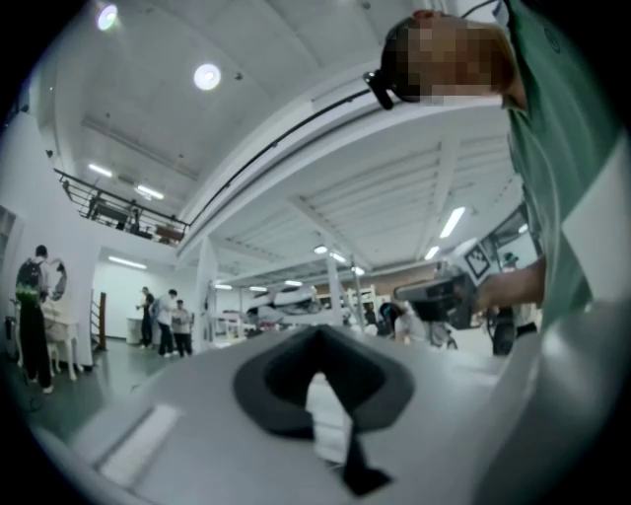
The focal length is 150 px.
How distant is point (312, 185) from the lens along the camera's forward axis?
71.81 inches

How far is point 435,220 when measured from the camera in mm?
2599

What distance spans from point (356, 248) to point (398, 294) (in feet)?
12.338

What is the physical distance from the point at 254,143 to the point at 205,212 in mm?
2083

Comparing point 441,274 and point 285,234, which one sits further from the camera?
point 285,234

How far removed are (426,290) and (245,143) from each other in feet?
13.844

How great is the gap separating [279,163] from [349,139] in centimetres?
78.2

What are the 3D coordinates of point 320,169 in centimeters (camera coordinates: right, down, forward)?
(2.9, -77.0, 124.4)

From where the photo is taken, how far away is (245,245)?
3.206 meters

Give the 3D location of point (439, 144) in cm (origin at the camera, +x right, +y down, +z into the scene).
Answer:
(136.9, -123.4, 116.6)

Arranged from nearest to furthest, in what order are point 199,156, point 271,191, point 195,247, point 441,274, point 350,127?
point 441,274 < point 350,127 < point 271,191 < point 195,247 < point 199,156

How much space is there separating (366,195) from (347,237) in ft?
4.295

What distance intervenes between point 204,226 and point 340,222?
2.497 m

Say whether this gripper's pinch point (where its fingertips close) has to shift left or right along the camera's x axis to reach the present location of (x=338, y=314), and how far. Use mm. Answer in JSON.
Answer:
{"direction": "right", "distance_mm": 120}

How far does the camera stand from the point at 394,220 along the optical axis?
2712mm

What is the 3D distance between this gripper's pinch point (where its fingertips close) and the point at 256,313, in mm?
1341

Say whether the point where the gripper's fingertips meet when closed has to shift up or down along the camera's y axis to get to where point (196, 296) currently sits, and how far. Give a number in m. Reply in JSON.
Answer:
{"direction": "down", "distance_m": 0.572}

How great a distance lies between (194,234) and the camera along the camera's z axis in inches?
99.19

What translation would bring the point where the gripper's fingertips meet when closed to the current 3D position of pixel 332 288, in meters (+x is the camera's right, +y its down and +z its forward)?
(0.086, 0.163, 0.798)

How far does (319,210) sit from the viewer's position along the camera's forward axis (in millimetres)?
2303

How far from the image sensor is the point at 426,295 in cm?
21.8

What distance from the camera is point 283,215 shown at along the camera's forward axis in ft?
7.703

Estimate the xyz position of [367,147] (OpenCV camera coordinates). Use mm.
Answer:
(412, -887, 1052)

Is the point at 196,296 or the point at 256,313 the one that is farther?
the point at 196,296

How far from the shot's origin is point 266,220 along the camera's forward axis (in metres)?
2.417

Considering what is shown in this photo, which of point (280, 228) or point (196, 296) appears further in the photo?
point (280, 228)

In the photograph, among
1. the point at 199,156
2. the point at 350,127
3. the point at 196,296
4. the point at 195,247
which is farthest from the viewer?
the point at 199,156
